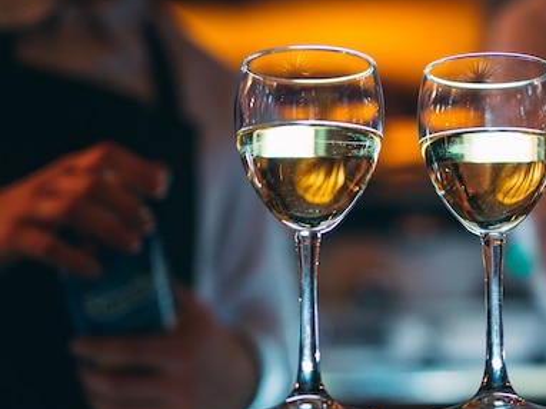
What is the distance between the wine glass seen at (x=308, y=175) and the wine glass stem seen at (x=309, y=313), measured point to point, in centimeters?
7.7
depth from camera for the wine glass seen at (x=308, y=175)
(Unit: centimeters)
88.2
